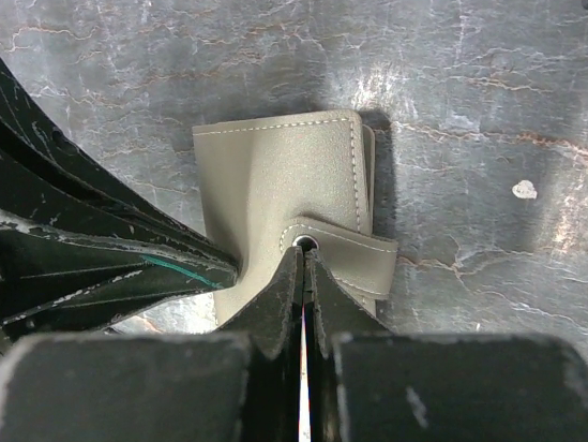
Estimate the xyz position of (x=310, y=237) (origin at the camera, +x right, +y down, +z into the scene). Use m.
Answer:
(0.006, 0.006, 0.151)

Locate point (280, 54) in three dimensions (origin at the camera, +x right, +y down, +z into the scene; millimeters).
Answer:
(-5, -65, 163)

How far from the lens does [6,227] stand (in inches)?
4.56

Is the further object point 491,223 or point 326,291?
point 491,223

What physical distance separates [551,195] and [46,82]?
25.1 centimetres

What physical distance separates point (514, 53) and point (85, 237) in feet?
0.46

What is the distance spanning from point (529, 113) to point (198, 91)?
0.13 meters

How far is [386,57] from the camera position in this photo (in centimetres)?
14.4

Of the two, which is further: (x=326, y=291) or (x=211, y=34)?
(x=211, y=34)

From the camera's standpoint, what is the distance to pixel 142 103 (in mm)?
203

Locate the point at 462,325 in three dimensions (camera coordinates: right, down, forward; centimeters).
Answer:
(6.2, 3.9, 15.3)

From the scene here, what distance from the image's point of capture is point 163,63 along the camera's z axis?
0.19m

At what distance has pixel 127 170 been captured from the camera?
0.715 ft

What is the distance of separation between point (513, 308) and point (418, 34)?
9.9cm

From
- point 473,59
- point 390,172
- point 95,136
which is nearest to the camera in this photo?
point 473,59

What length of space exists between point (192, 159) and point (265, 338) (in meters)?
0.14

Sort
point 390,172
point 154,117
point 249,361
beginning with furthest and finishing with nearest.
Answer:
1. point 154,117
2. point 390,172
3. point 249,361

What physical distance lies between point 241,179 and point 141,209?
0.127ft

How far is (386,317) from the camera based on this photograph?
0.17 meters

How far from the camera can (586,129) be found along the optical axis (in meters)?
0.12

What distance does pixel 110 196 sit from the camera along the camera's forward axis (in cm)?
14.0

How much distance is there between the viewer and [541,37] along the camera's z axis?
121 millimetres

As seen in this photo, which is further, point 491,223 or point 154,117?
point 154,117
